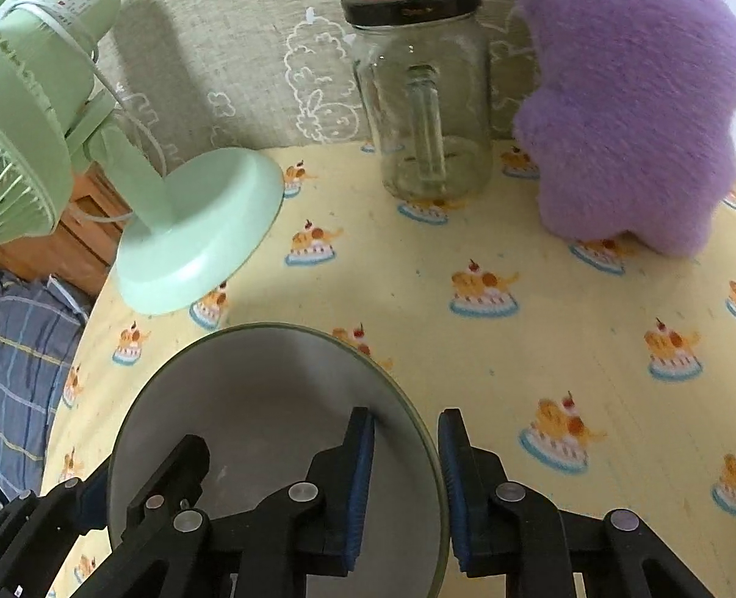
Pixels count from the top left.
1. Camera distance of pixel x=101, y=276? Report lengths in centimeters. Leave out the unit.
63.5
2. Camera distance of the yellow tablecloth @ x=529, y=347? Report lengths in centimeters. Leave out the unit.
17.8
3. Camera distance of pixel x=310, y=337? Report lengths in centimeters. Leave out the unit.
12.3
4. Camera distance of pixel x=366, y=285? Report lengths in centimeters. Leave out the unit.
22.1
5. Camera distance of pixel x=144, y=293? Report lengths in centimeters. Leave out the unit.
25.6
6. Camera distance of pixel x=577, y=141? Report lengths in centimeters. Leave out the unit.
15.7
